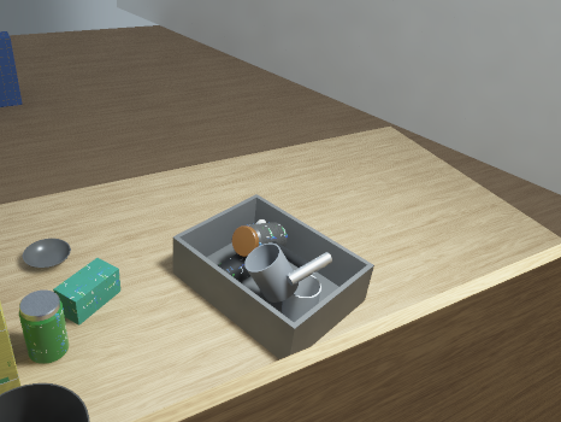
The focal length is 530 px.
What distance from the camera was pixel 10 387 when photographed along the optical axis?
1.020m

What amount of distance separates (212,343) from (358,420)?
53.9cm

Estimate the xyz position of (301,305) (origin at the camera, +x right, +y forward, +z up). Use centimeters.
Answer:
(4.9, 124.4, -22.0)

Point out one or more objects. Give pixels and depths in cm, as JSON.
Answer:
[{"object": "mug", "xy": [302, 304], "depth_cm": 124.1}, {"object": "jar", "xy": [257, 236], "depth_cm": 130.1}, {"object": "bowl", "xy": [46, 253], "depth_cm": 137.9}]

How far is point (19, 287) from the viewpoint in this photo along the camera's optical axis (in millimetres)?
1279

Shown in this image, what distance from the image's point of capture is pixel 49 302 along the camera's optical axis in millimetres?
1065

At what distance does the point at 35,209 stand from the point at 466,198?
1.384 meters

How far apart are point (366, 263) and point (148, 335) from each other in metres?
0.541

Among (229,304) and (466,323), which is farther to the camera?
(229,304)

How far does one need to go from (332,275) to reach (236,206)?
12.45 inches

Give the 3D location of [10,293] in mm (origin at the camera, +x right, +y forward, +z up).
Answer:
(-647, 1260, -198)

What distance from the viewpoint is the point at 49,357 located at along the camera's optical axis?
1.100 m

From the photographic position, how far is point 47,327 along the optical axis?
3.454 ft

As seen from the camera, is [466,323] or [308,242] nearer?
[466,323]

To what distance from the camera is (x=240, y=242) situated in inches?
51.99

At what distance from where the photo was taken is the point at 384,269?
1.480 meters

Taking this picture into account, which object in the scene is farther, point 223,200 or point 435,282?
point 223,200

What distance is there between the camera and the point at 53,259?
1364 mm
